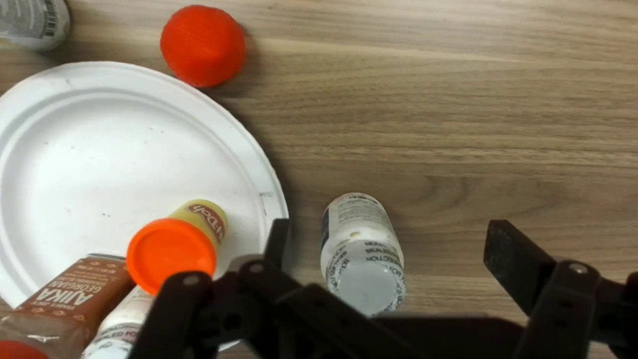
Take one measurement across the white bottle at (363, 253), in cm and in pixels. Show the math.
True size ≈ 4.4 cm
Endpoints: (320, 257), (402, 250)
Size in pixels = √((402 - 320)² + (257 - 250)²) = 82 px
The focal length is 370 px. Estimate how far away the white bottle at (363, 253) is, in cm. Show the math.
Depth = focal length × true size / size in pixels = 370 × 4.4 / 82 = 19.9 cm
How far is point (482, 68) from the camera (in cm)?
22.9
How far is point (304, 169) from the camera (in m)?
0.251
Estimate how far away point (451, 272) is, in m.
0.274
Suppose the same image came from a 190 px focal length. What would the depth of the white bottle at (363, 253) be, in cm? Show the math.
Depth = focal length × true size / size in pixels = 190 × 4.4 / 82 = 10.2 cm
